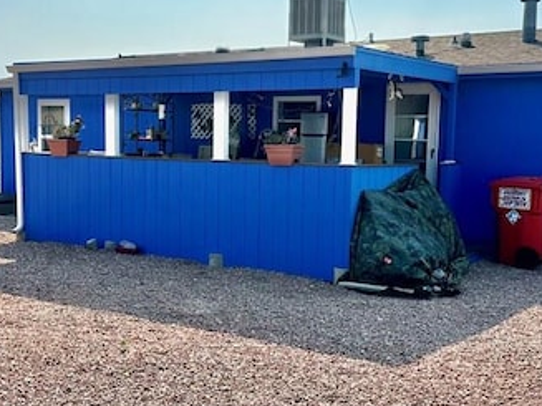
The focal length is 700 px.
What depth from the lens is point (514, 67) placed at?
9.61 metres

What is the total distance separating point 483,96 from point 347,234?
379 cm

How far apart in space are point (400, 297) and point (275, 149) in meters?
2.25

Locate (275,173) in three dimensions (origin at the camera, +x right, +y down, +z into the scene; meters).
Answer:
(0.06, -0.35, 8.27)

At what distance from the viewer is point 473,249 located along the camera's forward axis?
10331mm

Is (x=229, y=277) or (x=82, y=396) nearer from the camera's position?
(x=82, y=396)

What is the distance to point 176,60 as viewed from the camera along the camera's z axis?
29.7 feet

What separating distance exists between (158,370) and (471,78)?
7288mm

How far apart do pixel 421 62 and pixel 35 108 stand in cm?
827

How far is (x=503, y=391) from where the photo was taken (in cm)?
439

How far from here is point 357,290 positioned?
747cm

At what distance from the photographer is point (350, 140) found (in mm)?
7823

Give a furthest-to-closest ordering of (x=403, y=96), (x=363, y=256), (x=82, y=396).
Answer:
(x=403, y=96) → (x=363, y=256) → (x=82, y=396)

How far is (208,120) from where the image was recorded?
12754mm

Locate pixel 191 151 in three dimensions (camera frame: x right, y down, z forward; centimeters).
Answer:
(-148, -95, 1302)

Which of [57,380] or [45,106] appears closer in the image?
[57,380]

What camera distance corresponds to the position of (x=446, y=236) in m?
8.53

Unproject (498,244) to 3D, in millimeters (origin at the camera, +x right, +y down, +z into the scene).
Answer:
(3078, 562, 9481)

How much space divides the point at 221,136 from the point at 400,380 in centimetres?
502

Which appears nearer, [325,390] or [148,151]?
[325,390]

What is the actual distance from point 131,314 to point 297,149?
2941 millimetres

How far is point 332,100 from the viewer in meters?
11.4

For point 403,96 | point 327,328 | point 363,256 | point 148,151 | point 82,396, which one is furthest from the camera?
point 148,151
